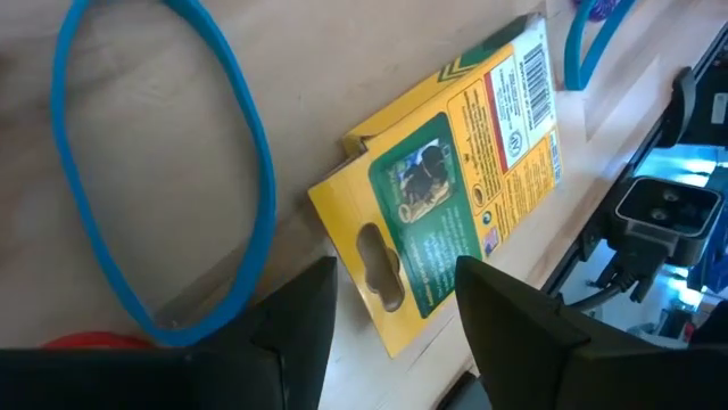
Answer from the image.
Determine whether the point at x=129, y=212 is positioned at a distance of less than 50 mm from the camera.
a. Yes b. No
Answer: b.
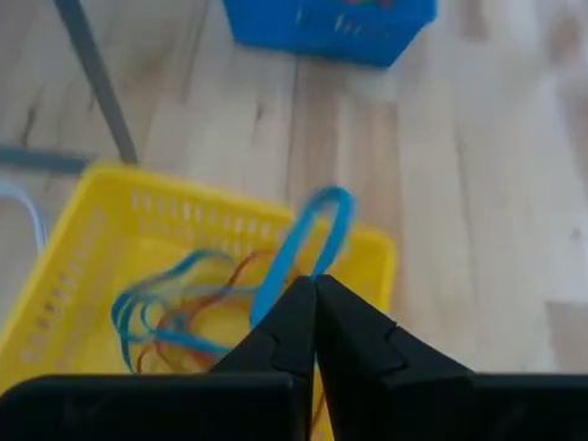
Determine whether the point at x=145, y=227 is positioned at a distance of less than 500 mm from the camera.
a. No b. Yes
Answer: b.
